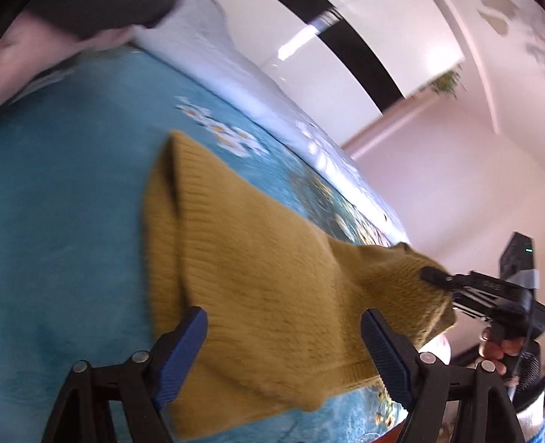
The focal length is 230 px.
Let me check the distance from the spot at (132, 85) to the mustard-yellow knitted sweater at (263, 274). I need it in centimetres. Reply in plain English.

The segment joining the spot at (132, 85) and the mustard-yellow knitted sweater at (263, 274) has a length of 36.5 cm.

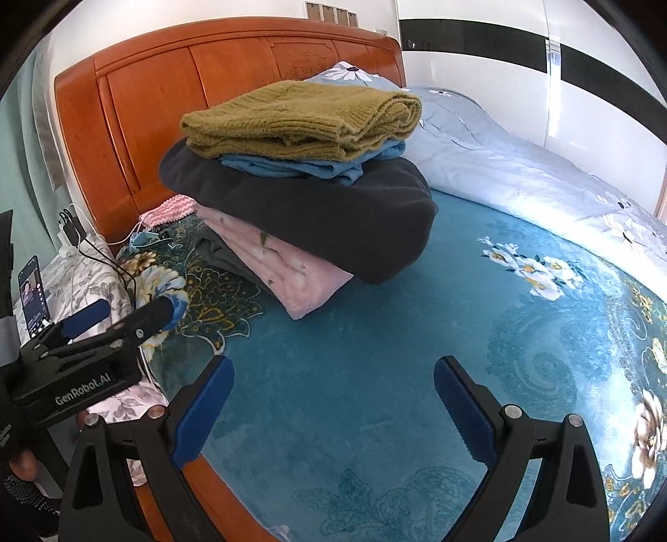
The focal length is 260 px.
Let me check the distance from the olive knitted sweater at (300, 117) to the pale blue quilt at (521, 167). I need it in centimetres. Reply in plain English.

The segment joining the olive knitted sweater at (300, 117) and the pale blue quilt at (521, 167) has a length of 76.3 cm.

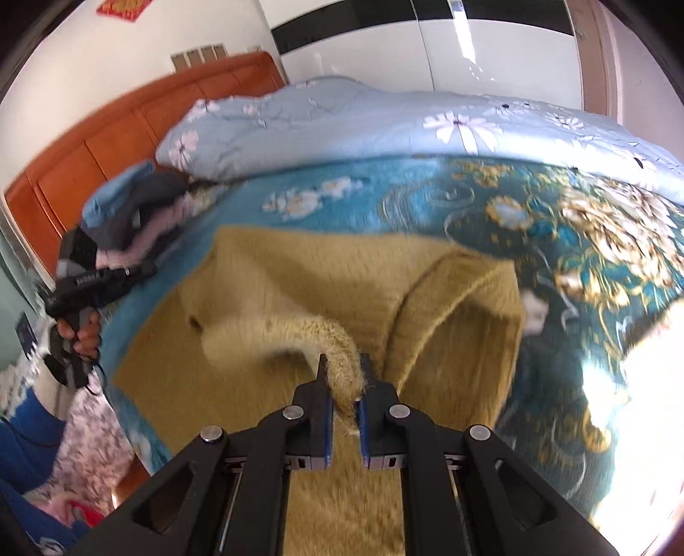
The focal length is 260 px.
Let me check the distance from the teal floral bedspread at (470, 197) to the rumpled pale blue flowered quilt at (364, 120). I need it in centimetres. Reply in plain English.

The segment joining the teal floral bedspread at (470, 197) and the rumpled pale blue flowered quilt at (364, 120) has a length of 51.0 cm.

